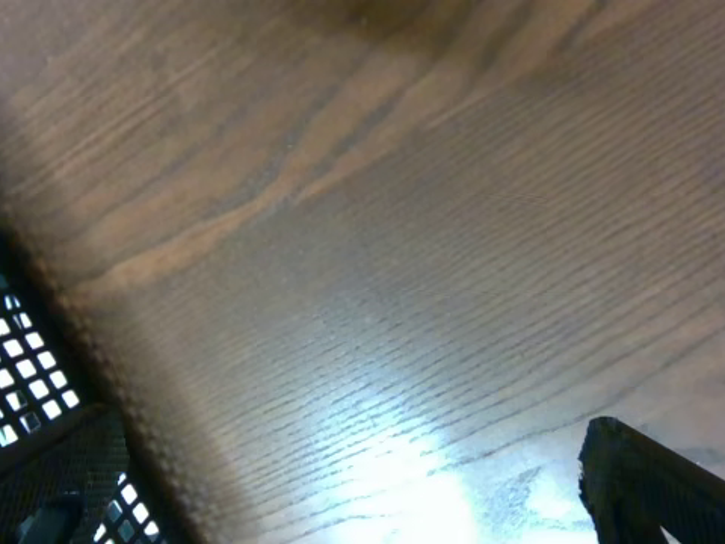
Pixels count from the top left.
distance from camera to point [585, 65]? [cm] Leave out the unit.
23
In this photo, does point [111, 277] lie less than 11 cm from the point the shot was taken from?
No.
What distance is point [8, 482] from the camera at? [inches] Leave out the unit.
3
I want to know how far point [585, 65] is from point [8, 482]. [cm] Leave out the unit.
25
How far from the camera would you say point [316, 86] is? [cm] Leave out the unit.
24
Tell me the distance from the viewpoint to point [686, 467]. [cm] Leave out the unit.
7
